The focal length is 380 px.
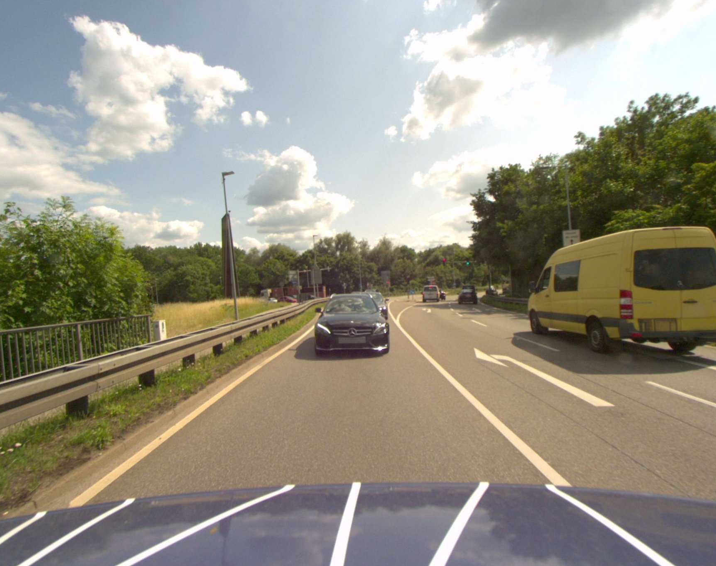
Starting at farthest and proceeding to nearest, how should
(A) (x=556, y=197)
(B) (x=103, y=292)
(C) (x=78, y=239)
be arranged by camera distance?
(A) (x=556, y=197) > (B) (x=103, y=292) > (C) (x=78, y=239)

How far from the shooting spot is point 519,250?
26714 millimetres

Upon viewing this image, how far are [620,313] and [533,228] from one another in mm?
23378

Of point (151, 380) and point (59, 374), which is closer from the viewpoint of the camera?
point (151, 380)

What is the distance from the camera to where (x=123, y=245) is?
8.92 meters

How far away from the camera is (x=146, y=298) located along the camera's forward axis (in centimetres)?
1151

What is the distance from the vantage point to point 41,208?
867 centimetres

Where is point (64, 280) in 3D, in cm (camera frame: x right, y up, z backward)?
(-587, 3, -756)

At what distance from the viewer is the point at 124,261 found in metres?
10.9

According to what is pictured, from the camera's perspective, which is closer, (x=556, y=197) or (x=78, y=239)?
(x=78, y=239)

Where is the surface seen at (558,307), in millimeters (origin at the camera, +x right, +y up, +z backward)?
(5460, -690, -10207)

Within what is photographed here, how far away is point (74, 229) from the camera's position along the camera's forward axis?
25.7 feet

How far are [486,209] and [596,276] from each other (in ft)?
106

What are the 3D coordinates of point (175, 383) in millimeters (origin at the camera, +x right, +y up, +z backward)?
(-2893, -1607, -5948)

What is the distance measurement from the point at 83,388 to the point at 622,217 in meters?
20.3

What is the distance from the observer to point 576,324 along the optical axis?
364 inches

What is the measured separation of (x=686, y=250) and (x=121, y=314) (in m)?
12.0

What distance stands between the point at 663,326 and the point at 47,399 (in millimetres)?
8877

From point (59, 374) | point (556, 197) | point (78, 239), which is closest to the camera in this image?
point (59, 374)

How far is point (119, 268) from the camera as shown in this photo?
9.48 m

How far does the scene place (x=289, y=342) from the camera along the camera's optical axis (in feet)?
37.5

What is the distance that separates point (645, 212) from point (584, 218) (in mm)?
5409
